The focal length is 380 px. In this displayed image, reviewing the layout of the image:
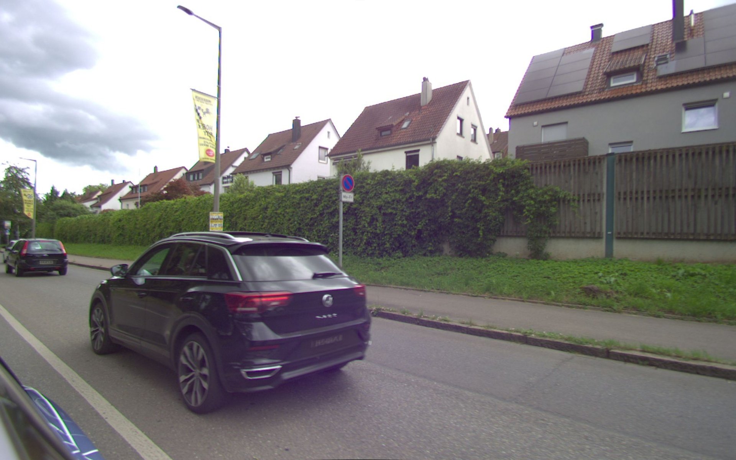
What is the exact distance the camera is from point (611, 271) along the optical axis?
339 inches

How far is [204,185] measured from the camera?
4565 centimetres

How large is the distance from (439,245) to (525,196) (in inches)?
125

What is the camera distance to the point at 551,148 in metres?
19.4

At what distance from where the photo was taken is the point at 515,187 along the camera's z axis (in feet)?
35.6

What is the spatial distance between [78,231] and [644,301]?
49.0m

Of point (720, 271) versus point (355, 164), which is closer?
point (720, 271)

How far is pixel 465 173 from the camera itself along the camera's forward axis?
11.7 meters

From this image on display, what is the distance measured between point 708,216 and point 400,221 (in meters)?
7.71

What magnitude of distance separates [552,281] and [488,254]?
2719 mm

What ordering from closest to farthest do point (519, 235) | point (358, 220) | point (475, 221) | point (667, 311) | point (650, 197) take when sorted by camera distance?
point (667, 311)
point (650, 197)
point (519, 235)
point (475, 221)
point (358, 220)

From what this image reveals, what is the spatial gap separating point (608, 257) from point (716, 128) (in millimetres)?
12096

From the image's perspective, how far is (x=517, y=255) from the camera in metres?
10.9

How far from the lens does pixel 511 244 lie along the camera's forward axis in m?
11.1

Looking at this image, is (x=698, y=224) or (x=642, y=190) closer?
(x=698, y=224)

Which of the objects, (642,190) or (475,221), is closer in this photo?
(642,190)

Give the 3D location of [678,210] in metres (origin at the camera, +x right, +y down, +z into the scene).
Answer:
(7.10, -0.39, 8.59)

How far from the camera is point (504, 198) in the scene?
428 inches

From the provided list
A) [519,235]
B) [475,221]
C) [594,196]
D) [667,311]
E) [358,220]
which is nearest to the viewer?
[667,311]

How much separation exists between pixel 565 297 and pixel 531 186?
12.0ft

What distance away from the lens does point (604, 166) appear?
953cm

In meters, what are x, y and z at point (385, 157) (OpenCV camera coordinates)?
(1.71, -5.06, 27.94)

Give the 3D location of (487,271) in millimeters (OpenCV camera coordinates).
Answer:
(3349, 1128, 10222)
